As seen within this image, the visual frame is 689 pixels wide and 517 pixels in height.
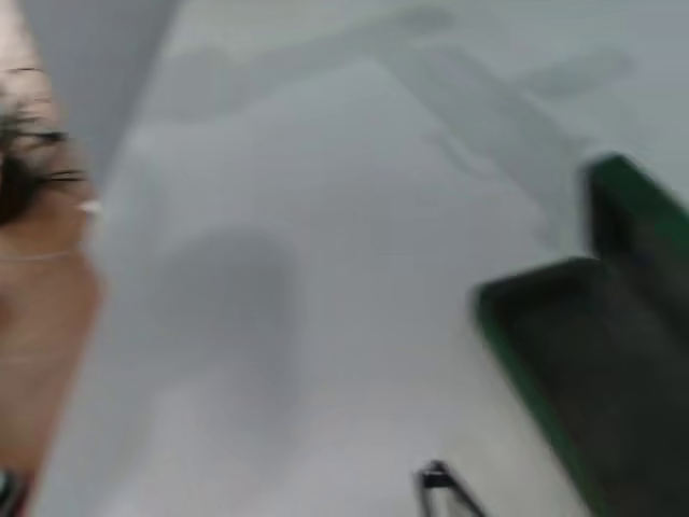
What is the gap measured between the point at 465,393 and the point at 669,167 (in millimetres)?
205

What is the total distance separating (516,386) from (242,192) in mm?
218

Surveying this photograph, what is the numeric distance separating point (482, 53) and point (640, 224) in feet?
0.910

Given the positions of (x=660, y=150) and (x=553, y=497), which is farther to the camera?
(x=660, y=150)

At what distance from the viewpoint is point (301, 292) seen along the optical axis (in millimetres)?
355

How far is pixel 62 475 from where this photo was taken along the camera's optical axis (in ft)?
0.946

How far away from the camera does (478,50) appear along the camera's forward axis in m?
0.518

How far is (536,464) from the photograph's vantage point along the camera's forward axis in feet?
0.895

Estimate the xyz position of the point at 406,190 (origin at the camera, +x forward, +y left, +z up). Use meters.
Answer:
(0.406, -0.034, 0.044)

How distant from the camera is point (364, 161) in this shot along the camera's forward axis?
0.433 metres

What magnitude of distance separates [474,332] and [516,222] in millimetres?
84

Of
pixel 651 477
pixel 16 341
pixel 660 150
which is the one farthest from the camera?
pixel 16 341

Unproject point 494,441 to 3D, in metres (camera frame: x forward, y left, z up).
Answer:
(0.282, -0.061, -0.078)

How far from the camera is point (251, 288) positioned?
0.361m

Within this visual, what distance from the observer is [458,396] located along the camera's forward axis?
11.78 inches

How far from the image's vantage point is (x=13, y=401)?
1.020 m

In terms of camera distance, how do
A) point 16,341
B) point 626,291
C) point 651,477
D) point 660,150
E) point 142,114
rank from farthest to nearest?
1. point 16,341
2. point 142,114
3. point 660,150
4. point 626,291
5. point 651,477

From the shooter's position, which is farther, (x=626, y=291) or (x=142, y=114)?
(x=142, y=114)

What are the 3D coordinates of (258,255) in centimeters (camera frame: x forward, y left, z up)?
(37.8, 5.4, 0.3)

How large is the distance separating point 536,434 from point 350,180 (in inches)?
8.00

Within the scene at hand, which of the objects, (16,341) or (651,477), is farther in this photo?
(16,341)

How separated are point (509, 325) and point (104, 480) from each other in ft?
0.638

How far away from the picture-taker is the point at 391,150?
43.8 centimetres
